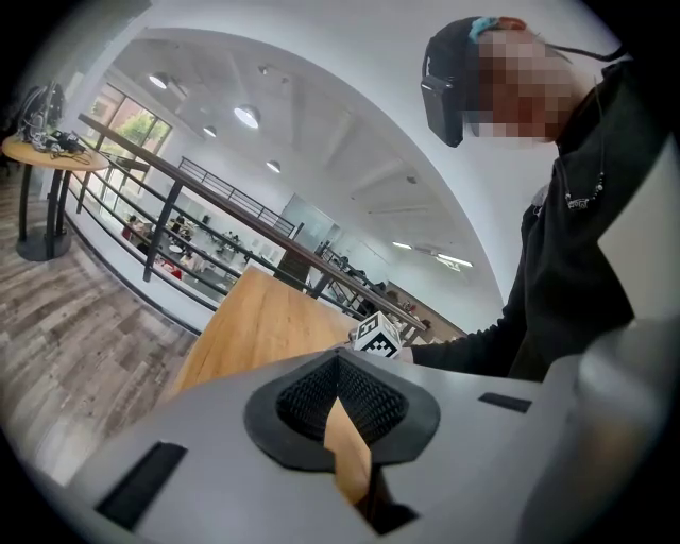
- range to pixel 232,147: 306.4 centimetres
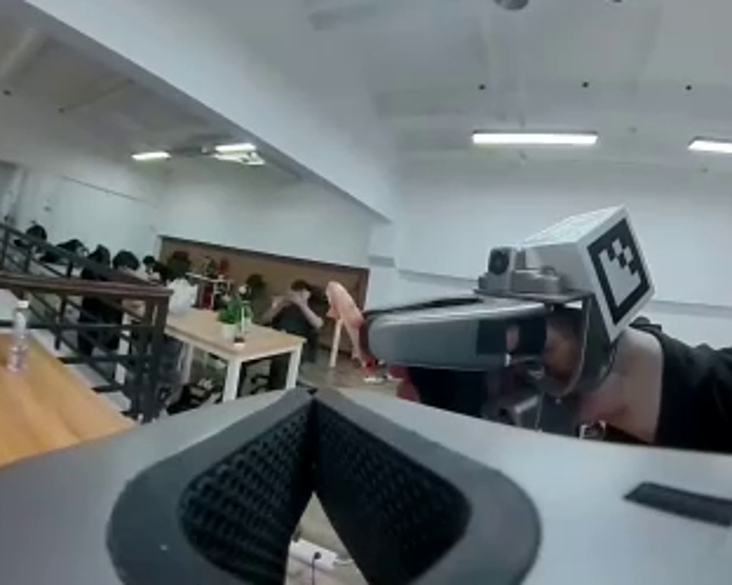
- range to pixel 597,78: 214.6 centimetres
